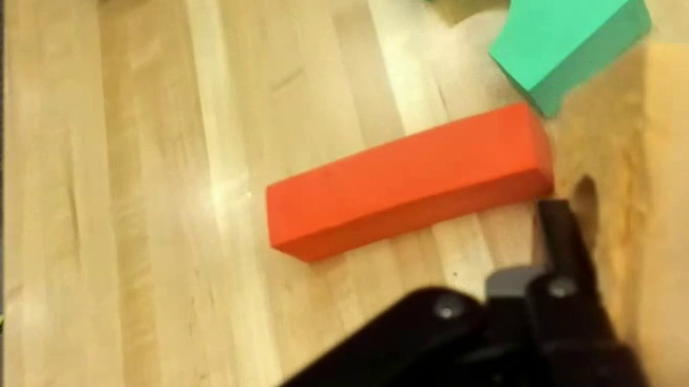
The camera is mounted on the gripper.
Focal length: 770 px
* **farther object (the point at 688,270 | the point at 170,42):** point at 170,42
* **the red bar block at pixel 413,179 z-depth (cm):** 38.8
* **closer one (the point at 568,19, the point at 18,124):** point at 568,19
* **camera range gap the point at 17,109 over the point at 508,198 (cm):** 24.8
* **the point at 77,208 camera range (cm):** 56.4
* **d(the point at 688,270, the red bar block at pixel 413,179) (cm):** 28.1
